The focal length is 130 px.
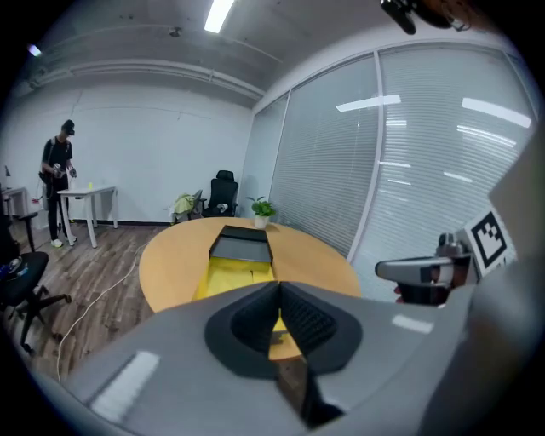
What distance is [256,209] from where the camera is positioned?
34.99 inches

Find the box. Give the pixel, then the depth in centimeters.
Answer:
(234, 255), 39.9 centimeters

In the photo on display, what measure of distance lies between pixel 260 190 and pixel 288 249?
4.111 ft

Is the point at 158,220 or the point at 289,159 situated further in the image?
the point at 158,220

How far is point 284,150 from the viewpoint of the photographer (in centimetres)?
134.1

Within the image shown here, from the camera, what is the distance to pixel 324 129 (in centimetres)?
91.6

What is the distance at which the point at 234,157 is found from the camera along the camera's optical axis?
2.38 meters

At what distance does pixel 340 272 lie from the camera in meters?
0.51

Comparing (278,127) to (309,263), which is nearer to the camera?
(309,263)

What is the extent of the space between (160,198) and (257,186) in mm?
1842

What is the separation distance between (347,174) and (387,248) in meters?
0.53

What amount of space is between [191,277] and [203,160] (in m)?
2.43

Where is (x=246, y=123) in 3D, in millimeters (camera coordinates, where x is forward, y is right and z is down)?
(2278, -578, -1960)

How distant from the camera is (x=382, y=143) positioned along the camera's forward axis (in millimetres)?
574

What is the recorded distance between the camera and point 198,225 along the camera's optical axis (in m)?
0.71

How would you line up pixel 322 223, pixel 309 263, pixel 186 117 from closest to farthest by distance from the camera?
pixel 309 263 → pixel 322 223 → pixel 186 117

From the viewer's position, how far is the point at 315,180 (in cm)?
101.1

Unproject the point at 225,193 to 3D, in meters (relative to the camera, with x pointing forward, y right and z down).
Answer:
(2.292, -0.920, -0.445)

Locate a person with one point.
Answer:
(57,184)
